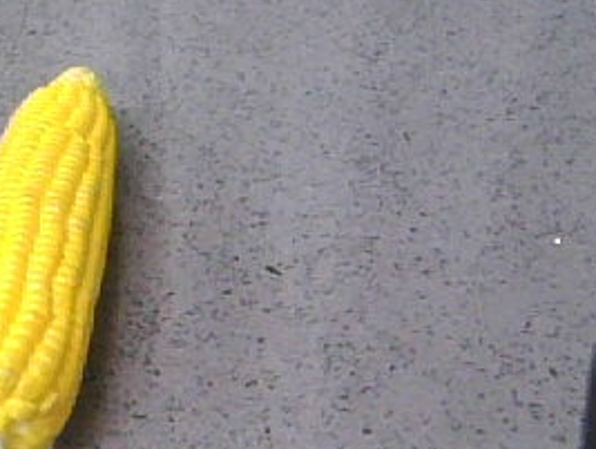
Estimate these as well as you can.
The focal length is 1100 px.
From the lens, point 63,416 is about 31 centimetres away.
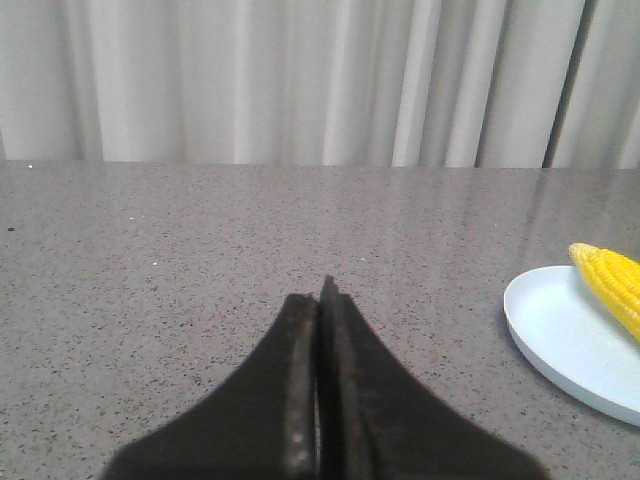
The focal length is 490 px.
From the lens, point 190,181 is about 65 centimetres away.
